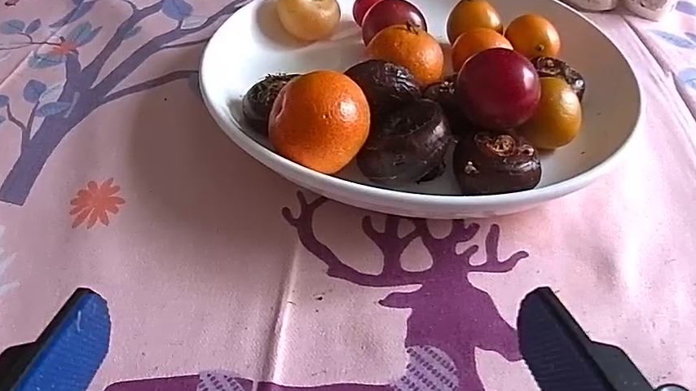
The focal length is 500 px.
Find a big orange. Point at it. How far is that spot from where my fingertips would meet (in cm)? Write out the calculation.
Where the fingertips would meet: at (311, 285), depth ≈ 13.1 cm
Big orange: at (319, 120), depth ≈ 20.2 cm
Forward = object depth - fingertip depth = 20.2 - 13.1 = 7.1 cm
Right of the fingertips ≈ 0.3 cm
Down from the fingertips ≈ -4.8 cm
Straight-line distance = √(forward² + right² + down²) = √(7.1² + 0.3² + (-4.8)²) = 8.6 cm
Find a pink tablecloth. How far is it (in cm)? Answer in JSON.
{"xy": [237, 271], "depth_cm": 20.8}
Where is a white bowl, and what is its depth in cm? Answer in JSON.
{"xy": [229, 51], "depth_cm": 29.8}
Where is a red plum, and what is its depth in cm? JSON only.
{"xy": [498, 88], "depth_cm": 20.9}
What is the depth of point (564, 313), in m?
0.093
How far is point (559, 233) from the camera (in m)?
0.213
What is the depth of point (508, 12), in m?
0.340
